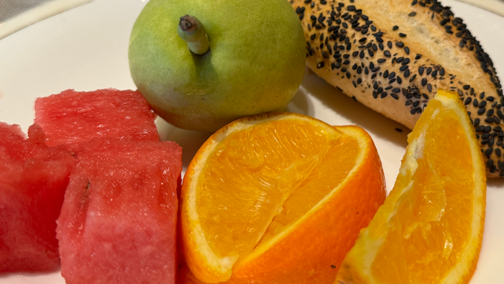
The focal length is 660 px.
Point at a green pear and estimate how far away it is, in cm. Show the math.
Location: (217, 48)
Edge pixels: (129, 63), (304, 36)
Apparent span = √((304 − 129)² + (63 − 36)²) = 177 px
Real span ≈ 6.1 cm
Distance = focal length × real span ÷ apparent span = 660 × 6.1 ÷ 177 = 22.7 cm
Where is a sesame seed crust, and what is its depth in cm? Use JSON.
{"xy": [399, 52], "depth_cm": 24.7}
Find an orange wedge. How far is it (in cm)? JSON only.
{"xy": [424, 220], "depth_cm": 19.4}
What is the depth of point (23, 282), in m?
0.195
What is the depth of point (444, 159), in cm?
20.6
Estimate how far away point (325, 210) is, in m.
0.193
